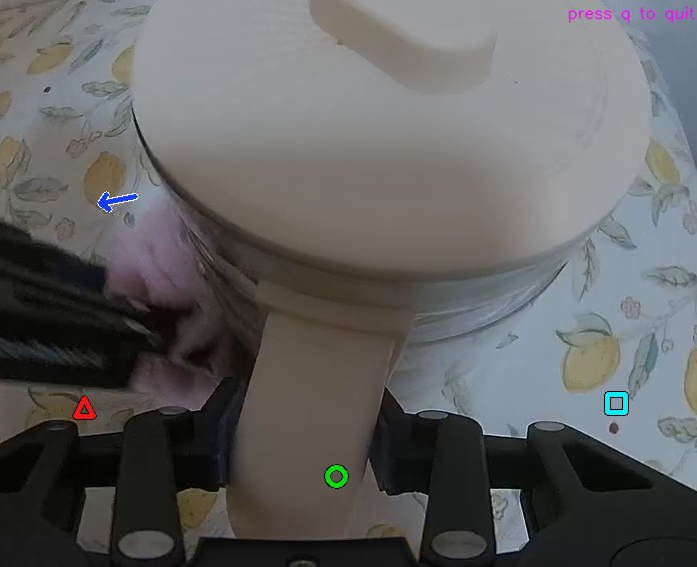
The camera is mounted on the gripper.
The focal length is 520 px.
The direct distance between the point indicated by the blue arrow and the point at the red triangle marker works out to 14.2 cm.
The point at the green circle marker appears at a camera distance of 10.7 cm.
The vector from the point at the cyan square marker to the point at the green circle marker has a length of 24.4 cm.
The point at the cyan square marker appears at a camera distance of 28.5 cm.
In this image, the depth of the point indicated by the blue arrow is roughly 33.2 cm.
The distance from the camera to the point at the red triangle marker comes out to 27.1 cm.
